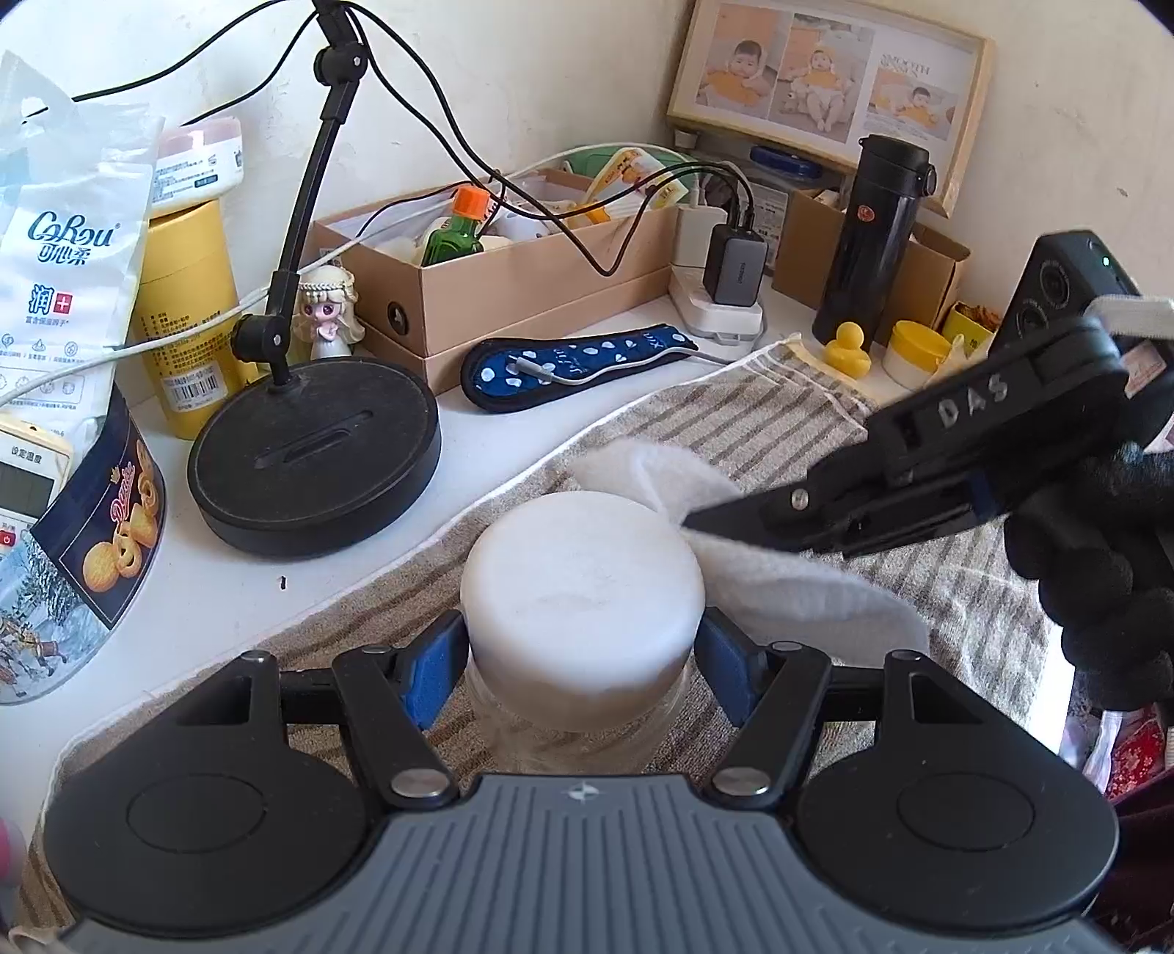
Quick check: the white lid @ (580, 591) wider than 3 cm? Return a boolean.
Answer:
true
what is distance of the black flask to the camera
Report lengths in cm. Roughly is fine. Just the number.
Answer:
35
Report the depth value at the striped towel. Report lengths in cm. Roughly is fine. Just the number.
Answer:
38
